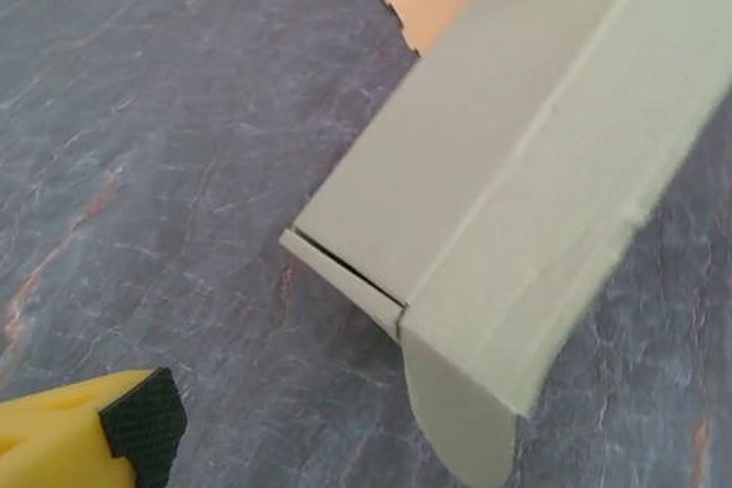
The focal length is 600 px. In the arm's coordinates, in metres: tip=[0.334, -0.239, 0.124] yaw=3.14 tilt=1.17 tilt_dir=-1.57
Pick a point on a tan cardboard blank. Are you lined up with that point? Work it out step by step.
Tan cardboard blank: at (496, 189)
Spot straight below the gripper: (460, 430)
Error right in the image ≈ 0.008 m
Error up in the image ≈ 0.050 m
Image right, in the arm's axes = (cos(yaw), sin(yaw)) = (cos(3.14), sin(3.14)) = (-1.000, 0.002)
Image up, in the arm's axes = (-sin(yaw), cos(yaw)) = (-0.002, -1.000)
Move = error right · image right + error up · image up = 0.008 · (-1.000, 0.002) + 0.050 · (-0.002, -1.000) = (-0.008, -0.050) m
New position = tip + move = (0.334, -0.239) + (-0.008, -0.050) = (0.326, -0.289) m
Length of the move = √((-0.008)² + (-0.050)²) = 0.051 m
Lined up (within 0.02 m)? 0.051 ≥ 0.02, so no
